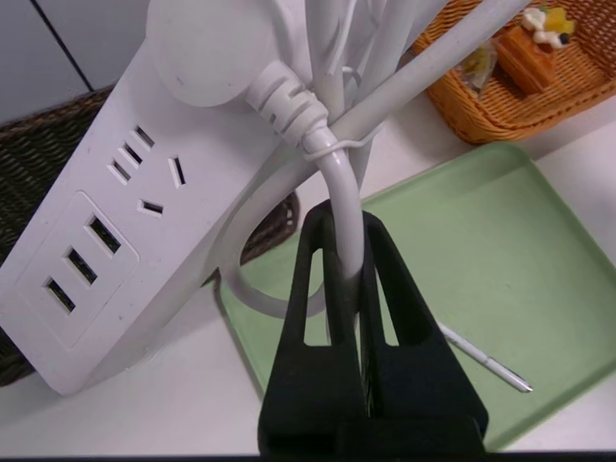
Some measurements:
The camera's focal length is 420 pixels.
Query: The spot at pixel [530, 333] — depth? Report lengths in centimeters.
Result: 41.1 cm
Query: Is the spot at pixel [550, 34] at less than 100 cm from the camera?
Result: Yes
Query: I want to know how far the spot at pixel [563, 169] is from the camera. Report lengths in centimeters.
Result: 49.1 cm
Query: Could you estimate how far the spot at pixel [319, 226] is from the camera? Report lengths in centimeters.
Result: 12.7 cm
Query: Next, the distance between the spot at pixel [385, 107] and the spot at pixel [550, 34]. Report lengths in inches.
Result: 19.4 in
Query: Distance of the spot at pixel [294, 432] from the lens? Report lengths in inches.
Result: 2.7 in
